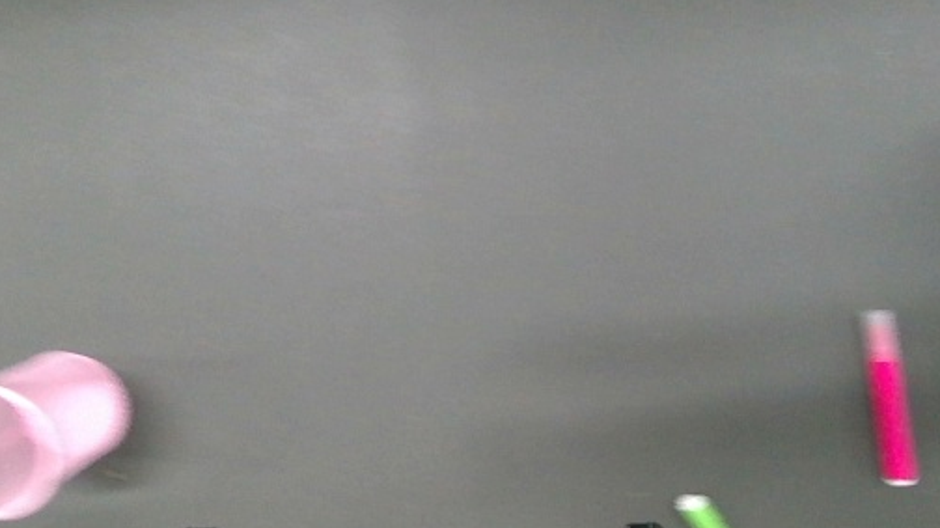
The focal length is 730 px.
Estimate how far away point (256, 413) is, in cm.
54.7
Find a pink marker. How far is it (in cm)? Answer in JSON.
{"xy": [883, 351], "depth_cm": 51.6}
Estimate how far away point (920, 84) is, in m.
0.490
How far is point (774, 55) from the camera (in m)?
0.491
